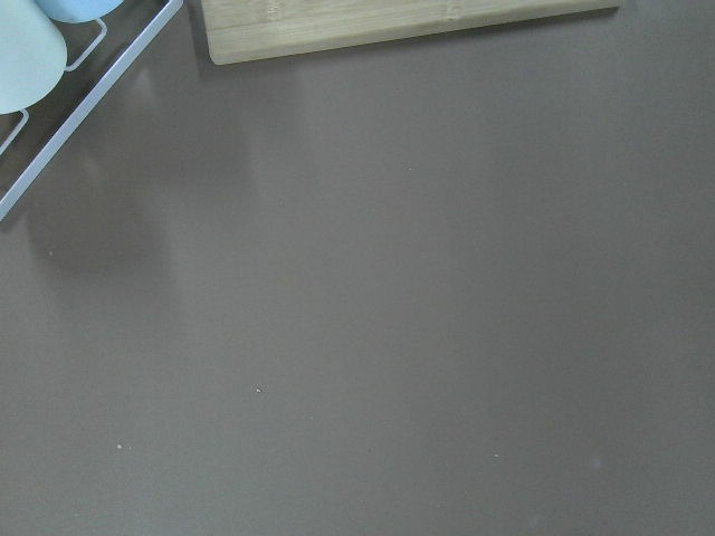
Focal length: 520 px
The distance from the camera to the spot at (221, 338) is 16 inches.
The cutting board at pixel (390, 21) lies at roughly 15 inches from the camera.
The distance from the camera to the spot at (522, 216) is 16 inches.
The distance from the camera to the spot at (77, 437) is 15 inches.
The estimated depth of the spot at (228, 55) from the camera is 15 inches.
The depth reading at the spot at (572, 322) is 16 inches.
